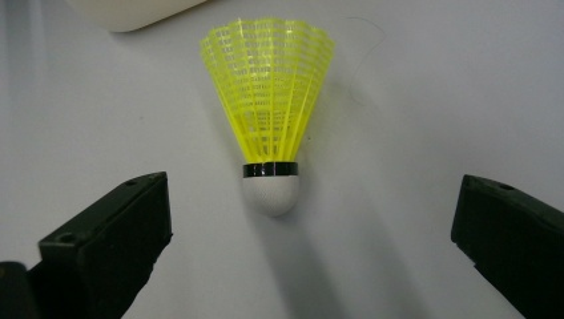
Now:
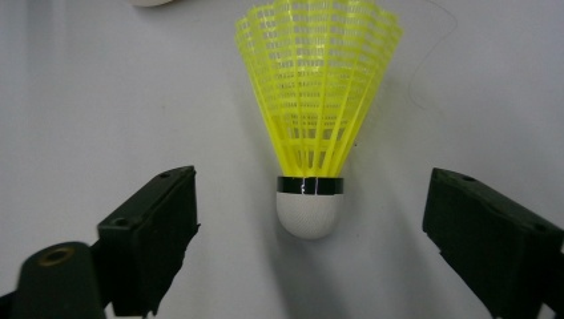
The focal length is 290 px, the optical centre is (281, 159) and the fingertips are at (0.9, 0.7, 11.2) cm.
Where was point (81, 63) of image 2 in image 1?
[63, 84]
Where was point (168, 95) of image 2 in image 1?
[145, 107]
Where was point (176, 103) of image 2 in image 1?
[152, 114]
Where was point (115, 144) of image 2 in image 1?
[97, 154]
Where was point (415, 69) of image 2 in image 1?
[354, 74]
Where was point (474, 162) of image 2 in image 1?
[415, 151]
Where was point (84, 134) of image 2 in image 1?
[67, 147]
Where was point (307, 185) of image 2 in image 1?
[266, 168]
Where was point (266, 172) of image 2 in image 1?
[235, 166]
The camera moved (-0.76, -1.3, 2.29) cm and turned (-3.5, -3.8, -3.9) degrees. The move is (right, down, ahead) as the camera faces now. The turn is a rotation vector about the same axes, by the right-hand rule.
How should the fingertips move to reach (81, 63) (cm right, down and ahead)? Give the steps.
Match in image 1: (63, 84)
Lens distortion: small, but the parallax is too slight for a reliable depth
Depth: about 18.1 cm
Right of the camera: about -12.6 cm
Down from the camera: about -6.1 cm
Offset = (right, down, depth) - fingertips = (-12.6, -6.1, 18.1) - (0.9, 0.7, 11.2) = (-13.5, -6.8, 6.9) cm
Between the fingers? no
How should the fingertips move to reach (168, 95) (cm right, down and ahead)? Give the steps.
Match in image 1: (145, 107)
Lens distortion: small
Corrected for the turn = (145, 107) rotated by (3.5, 3.8, 3.9) degrees = (170, 82)
Disparity in y = 82 - 95 = -13 px
Pixels from centre = 82 - 159 = -77 px
Depth = (focal length * move down - pixels from centre * move ahead) / disparity = (290 * (-1.3) - (-77) * 2.29) / (-13) = (-377 - (-176.33)) / (-13) = -200.67 / (-13) = 15.4 cm
Right of the camera = (x - centre x) * depth / focal length = (168 - 281) * 15.4 / 290 = -6.0 cm
Down from the camera = (y - centre y) * depth / focal length = (95 - 159) * 15.4 / 290 = -3.4 cm
Offset = (right, down, depth) - fingertips = (-6.0, -3.4, 15.4) - (0.9, 0.7, 11.2) = (-6.9, -4.1, 4.2) cm
Between the fingers? no
